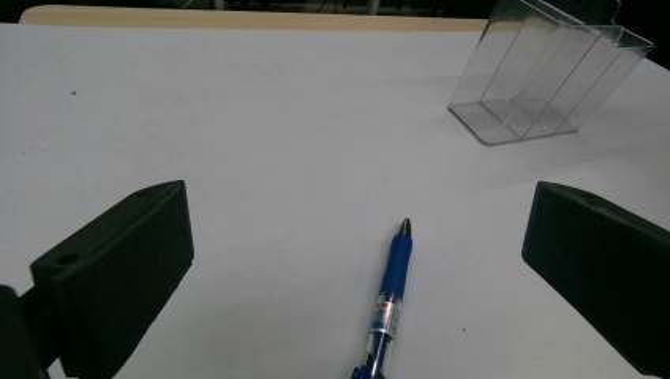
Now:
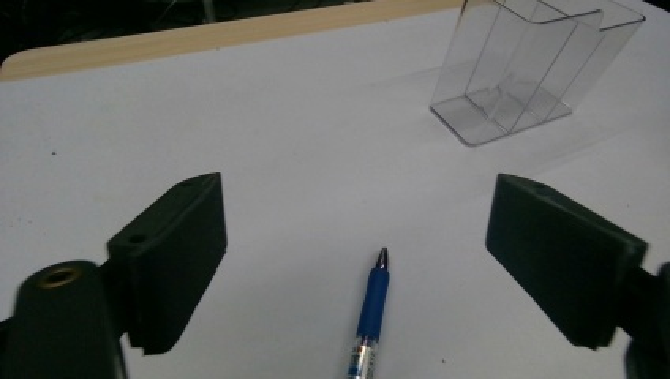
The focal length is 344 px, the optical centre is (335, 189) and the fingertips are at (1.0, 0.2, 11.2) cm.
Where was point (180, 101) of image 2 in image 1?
[207, 67]
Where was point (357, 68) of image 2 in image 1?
[379, 66]
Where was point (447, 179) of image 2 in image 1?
[465, 169]
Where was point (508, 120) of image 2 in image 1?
[520, 128]
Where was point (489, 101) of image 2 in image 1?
[503, 110]
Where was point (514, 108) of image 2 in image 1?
[526, 119]
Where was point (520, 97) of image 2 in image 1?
[531, 111]
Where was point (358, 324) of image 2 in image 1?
[381, 283]
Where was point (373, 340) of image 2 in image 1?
[398, 298]
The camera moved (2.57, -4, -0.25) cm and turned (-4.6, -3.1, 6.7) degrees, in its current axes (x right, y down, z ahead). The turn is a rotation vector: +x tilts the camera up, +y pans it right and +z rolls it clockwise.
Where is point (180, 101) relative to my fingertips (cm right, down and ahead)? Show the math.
Same point in image 1: (207, 67)
Lens distortion: small
With the camera's turn undone = (207, 67) rotated by (4.6, 3.1, -6.7) degrees = (209, 53)
Shift in y = 53 - 101 = -48 px
Pixels from centre = 53 - 189 = -136 px
Depth = (focal length * move down - pixels from centre * move ahead) / shift = (344 * (-4) - (-136) * (-0.25)) / (-48) = (-1376 - 34) / (-48) = -1410 / (-48) = 29.4 cm
Right of the camera = (x - centre x) * depth / focal length = (180 - 335) * 29.4 / 344 = -13.2 cm
Down from the camera = (y - centre y) * depth / focal length = (101 - 189) * 29.4 / 344 = -7.5 cm
From the fingertips = (right, down, depth) - fingertips = (-13.2, -7.5, 29.4) - (1.0, 0.2, 11.2) = (-14.2, -7.7, 18.2) cm
Would the fingertips close on that exact spot? no
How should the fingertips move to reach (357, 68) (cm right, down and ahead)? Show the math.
Same point in image 1: (379, 66)
Lens distortion: small
With the camera's turn undone = (379, 66) rotated by (4.6, 3.1, -6.7) degrees = (383, 27)
Shift in y = 27 - 68 = -41 px
Pixels from centre = 27 - 189 = -162 px
Depth = (focal length * move down - pixels from centre * move ahead) / shift = (344 * (-4) - (-162) * (-0.25)) / (-41) = (-1376 - 40.5) / (-41) = -1416.5 / (-41) = 34.5 cm
Right of the camera = (x - centre x) * depth / focal length = (357 - 335) * 34.5 / 344 = 2.2 cm
Down from the camera = (y - centre y) * depth / focal length = (68 - 189) * 34.5 / 344 = -12.1 cm
From the fingertips = (right, down, depth) - fingertips = (2.2, -12.1, 34.5) - (1.0, 0.2, 11.2) = (1.2, -12.3, 23.3) cm
Would the fingertips close on that exact spot? no
